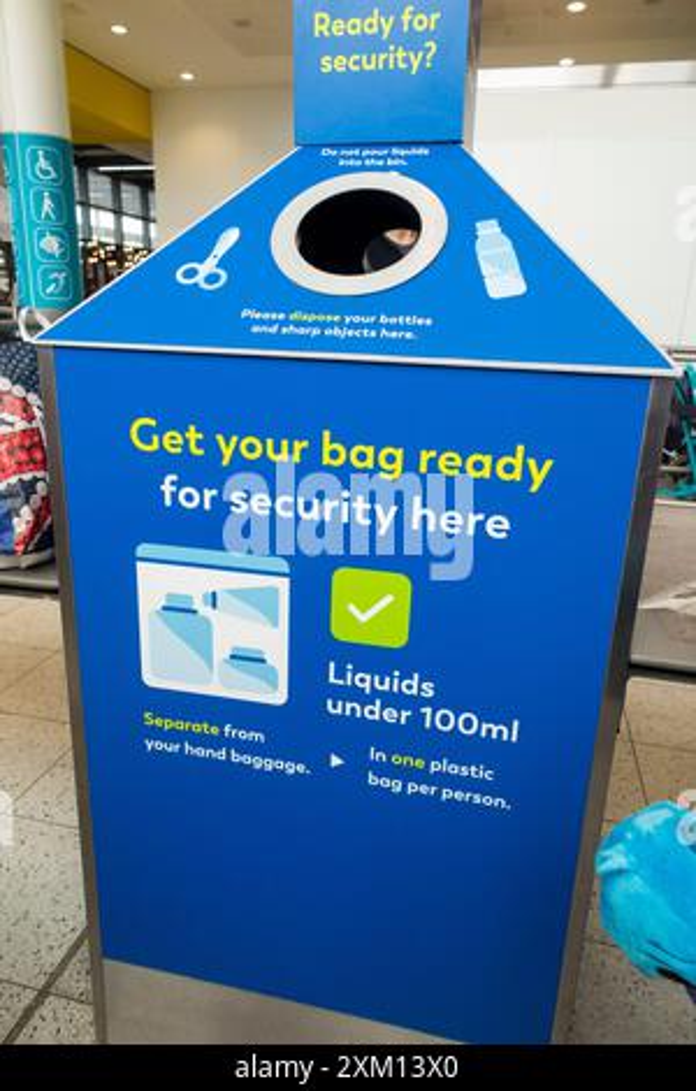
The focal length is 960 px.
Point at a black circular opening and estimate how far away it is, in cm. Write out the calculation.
Position in the image: (358, 233)
Edges: (298, 244), (421, 221)
Size in pixels = √((421 - 298)² + (244 - 221)²) = 125 px
Real size ≈ 14.8 cm
Distance = focal length × real size / size in pixels = 960 × 14.8 / 125 = 113.7 cm
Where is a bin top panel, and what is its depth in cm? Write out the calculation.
Position in the image: (367, 275)
Edges: (47, 330), (618, 307)
Size in pixels = √((618 - 47)² + (330 - 307)²) = 571 px
Real size ≈ 54.7 cm
Distance = focal length × real size / size in pixels = 960 × 54.7 / 571 = 92.0 cm
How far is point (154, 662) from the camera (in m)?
1.051
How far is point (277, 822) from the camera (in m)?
1.072
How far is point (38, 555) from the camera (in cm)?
117.8
